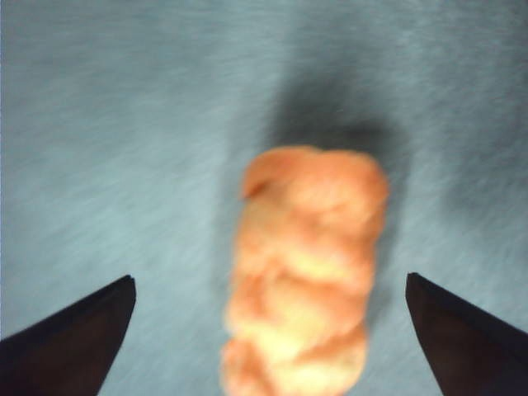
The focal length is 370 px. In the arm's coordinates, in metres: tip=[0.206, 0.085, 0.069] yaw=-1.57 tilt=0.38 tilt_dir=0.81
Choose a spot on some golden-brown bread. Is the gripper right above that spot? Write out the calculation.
Golden-brown bread: at (305, 264)
Where the gripper would land: (276, 282)
Offset right in the picture ≈ 0.010 m
Offset up in the picture ≈ 0.007 m
Picture right, in the arm's axes = (cos(yaw), sin(yaw)) = (cos(-1.57), sin(-1.57)) = (0.001, -1.000)
Picture up, in the arm's axes = (-sin(yaw), cos(yaw)) = (1.000, 0.001)
Move = offset right × picture right + offset up × picture up = 0.010 × (0.001, -1.000) + 0.007 × (1.000, 0.001) = (0.007, -0.010) m
Goal = tip + move = (0.206, 0.085) + (0.007, -0.010) = (0.213, 0.075) m
Length of the move = √(0.007² + (-0.010)²) = 0.012 m
Lined up (within 0.02 m)? 0.012 < 0.02, so yes
